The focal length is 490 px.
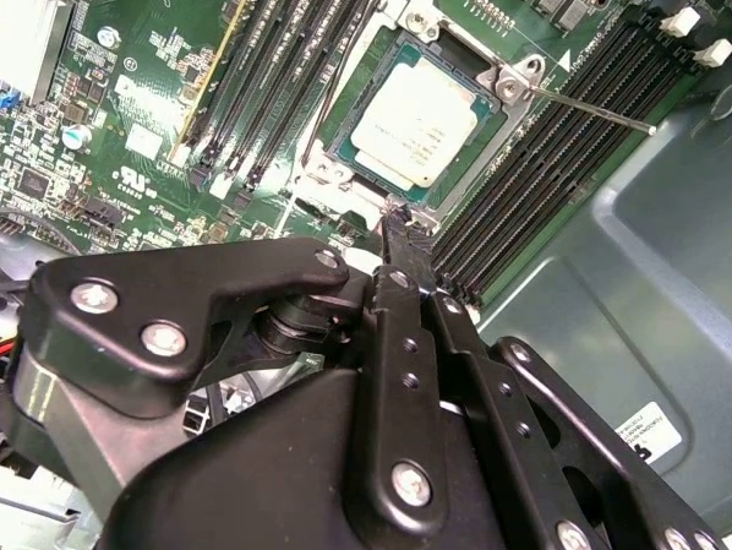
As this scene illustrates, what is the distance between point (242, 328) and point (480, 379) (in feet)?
0.162

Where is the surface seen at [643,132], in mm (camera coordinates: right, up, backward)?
(123, 63, -214)

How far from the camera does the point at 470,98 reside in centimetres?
19.7

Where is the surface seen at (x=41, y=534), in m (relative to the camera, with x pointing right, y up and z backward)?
(-0.152, -0.121, -0.222)

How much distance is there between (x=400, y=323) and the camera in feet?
0.335

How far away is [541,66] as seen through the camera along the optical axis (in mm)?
197

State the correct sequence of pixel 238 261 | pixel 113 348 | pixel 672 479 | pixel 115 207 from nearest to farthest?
1. pixel 113 348
2. pixel 238 261
3. pixel 672 479
4. pixel 115 207

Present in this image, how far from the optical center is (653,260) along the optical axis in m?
0.187

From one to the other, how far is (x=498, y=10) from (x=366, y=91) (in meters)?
0.059

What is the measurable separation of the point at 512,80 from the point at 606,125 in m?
0.049

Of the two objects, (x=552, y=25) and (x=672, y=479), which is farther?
(x=552, y=25)

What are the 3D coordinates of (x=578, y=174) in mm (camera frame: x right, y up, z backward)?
(97, 46, -220)

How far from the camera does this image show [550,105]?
0.676ft

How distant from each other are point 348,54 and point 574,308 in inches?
5.58

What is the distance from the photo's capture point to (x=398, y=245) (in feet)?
0.488

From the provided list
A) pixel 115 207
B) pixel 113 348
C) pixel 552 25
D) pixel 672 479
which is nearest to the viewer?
pixel 113 348

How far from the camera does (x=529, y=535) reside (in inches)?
2.60

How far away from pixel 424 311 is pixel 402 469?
0.066 m

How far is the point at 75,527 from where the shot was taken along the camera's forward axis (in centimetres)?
22.0

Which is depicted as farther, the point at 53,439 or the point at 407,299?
the point at 407,299

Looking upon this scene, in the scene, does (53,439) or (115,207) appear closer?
(53,439)

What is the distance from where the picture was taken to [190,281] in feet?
0.274

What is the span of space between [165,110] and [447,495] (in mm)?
195
